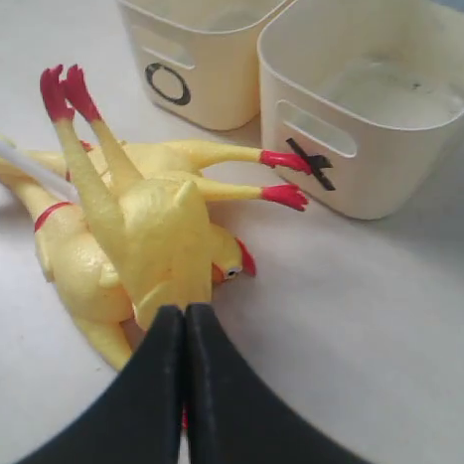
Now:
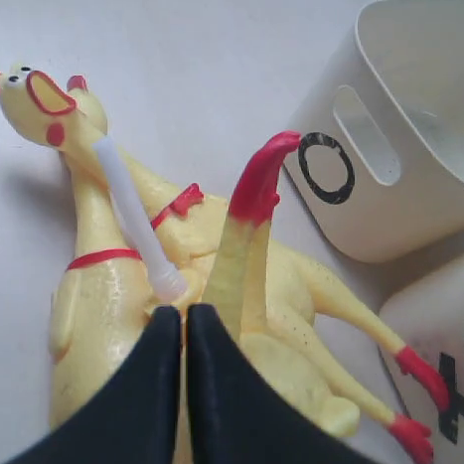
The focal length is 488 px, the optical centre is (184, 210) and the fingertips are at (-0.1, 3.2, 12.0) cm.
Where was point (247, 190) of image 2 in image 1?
[48, 104]
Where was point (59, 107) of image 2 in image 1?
out of view
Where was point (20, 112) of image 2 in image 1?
out of view
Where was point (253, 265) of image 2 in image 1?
[111, 151]
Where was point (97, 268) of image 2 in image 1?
[48, 220]
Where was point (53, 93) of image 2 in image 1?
out of view
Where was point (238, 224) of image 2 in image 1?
[57, 123]
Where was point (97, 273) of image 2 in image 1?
[49, 223]
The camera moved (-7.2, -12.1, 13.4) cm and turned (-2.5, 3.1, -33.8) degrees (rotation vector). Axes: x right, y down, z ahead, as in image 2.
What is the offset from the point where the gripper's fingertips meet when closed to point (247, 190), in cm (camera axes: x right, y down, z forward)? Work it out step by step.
Match in image 1: (48, 104)
Lens distortion: small
Corrected for the turn = (48, 104) rotated by (2.5, -3.1, 33.8) degrees = (110, 14)
Parallax in y = 14 - 190 = -176 px
Pixels from centre = 14 - 210 = -196 px
Depth = (focal length * move down - pixels from centre * move ahead) / parallax = (488 * (-12.1) - (-196) * 13.4) / (-176) = (-5904.8 - (-2626.4)) / (-176) = -3278.4 / (-176) = 18.6 cm
Right of the camera = (x - centre x) * depth / focal length = (247 - 184) * 18.6 / 488 = 2.4 cm
Down from the camera = (y - centre y) * depth / focal length = (190 - 210) * 18.6 / 488 = -0.8 cm
From the fingertips = (right, down, depth) - fingertips = (2.4, -0.8, 18.6) - (-0.1, 3.2, 12.0) = (2.5, -4.0, 6.6) cm
If I closed now, would that point be between the fingertips? no
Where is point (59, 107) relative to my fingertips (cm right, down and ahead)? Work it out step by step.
Match in image 1: out of view, so can't triangulate
Depth ~ 31.5 cm
Right of the camera = (x - centre x) * depth / focal length = (59 - 184) * 31.5 / 488 = -8.1 cm
Down from the camera = (y - centre y) * depth / focal length = (107 - 210) * 31.5 / 488 = -6.6 cm
From the fingertips = (right, down, depth) - fingertips = (-8.1, -6.6, 31.5) - (-0.1, 3.2, 12.0) = (-8.0, -9.8, 19.5) cm
If I closed now, would that point be between the fingertips? no
